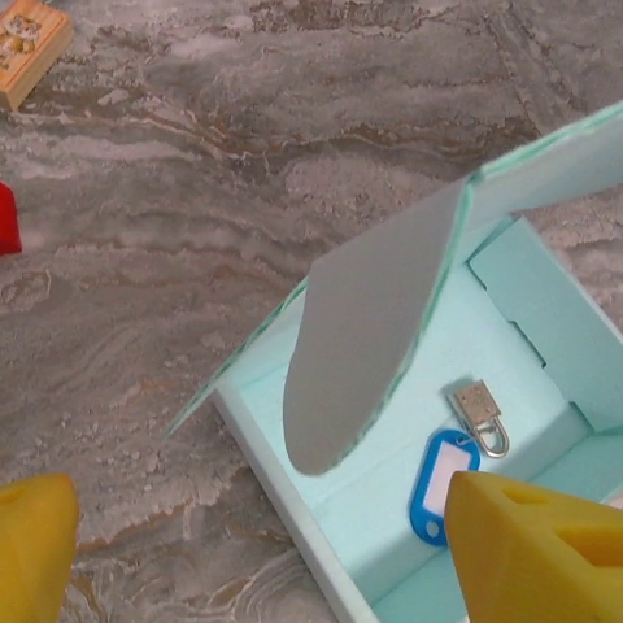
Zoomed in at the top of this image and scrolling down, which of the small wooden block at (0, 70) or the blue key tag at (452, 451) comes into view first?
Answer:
the small wooden block
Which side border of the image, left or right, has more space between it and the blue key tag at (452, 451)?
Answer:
left
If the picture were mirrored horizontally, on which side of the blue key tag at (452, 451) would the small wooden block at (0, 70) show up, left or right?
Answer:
right
